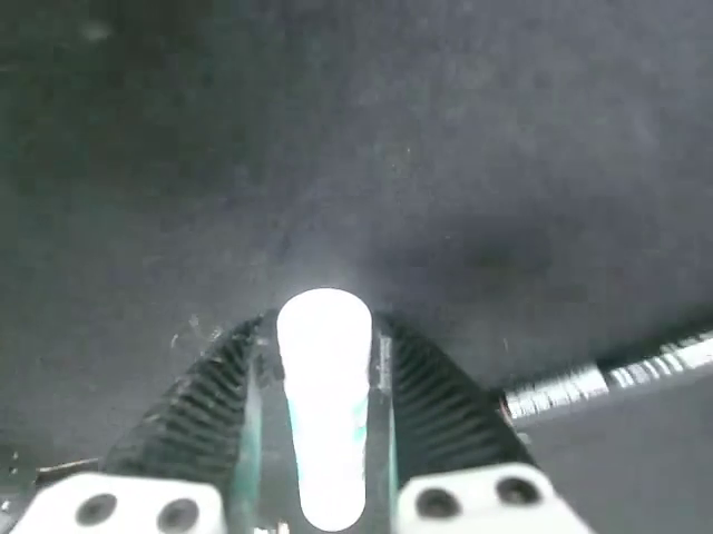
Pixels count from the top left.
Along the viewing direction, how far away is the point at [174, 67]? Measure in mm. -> around 112 mm
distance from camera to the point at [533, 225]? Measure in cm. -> around 12.7 cm
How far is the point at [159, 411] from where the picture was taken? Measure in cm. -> around 9.6 cm
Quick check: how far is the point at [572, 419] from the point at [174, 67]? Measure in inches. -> around 6.1 in
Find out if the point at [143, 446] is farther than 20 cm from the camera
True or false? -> false
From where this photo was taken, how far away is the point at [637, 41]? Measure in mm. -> around 99 mm
